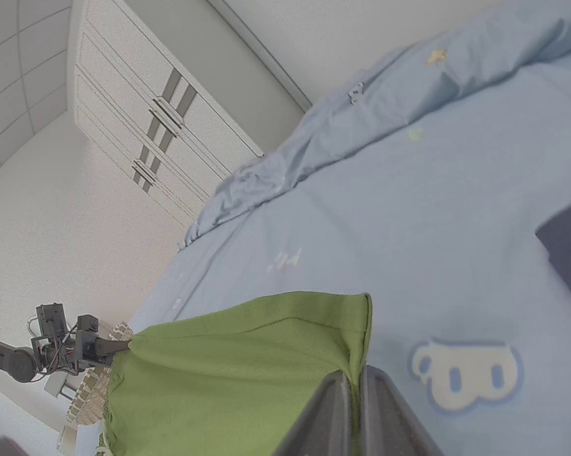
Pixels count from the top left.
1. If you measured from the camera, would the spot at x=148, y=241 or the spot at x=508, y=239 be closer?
spot at x=508, y=239
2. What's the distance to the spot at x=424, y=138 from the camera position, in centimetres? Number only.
26.3
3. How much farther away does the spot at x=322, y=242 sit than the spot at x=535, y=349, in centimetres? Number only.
19.9
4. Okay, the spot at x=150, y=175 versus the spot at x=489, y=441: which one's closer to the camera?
spot at x=489, y=441
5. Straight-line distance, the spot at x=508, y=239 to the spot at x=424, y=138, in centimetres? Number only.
20.0
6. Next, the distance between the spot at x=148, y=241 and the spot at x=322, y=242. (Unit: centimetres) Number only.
275.2
